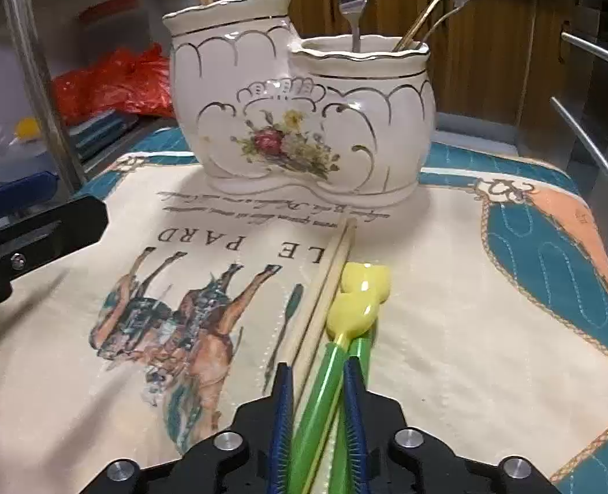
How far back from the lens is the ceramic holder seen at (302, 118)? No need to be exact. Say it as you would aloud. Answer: Seven inches.
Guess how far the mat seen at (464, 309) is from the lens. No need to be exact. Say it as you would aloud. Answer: Six inches.
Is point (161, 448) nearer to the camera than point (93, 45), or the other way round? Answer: Point (161, 448).
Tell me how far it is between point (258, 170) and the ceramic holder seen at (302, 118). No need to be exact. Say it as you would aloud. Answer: Two inches.
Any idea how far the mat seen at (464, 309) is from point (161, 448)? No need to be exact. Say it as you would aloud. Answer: Six inches.
